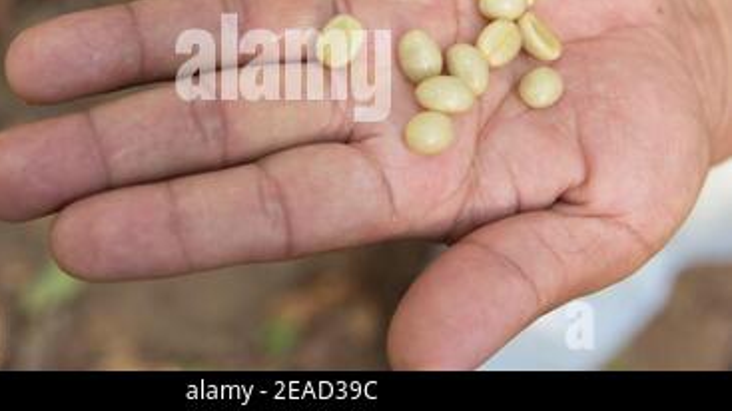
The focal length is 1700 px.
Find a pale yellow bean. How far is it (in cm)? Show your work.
Position in the image: (445, 94)
Edge pixels: (415, 90), (473, 98)
Span in pixels = sqrt((473 - 415)**2 + (98 - 90)**2) = 59 px
True span ~ 1.3 cm
Depth = focal length * true span / span in pixels = 1700 * 1.3 / 59 = 37.5 cm
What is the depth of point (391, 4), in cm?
40.3
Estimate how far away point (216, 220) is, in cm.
35.7
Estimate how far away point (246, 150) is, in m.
0.375
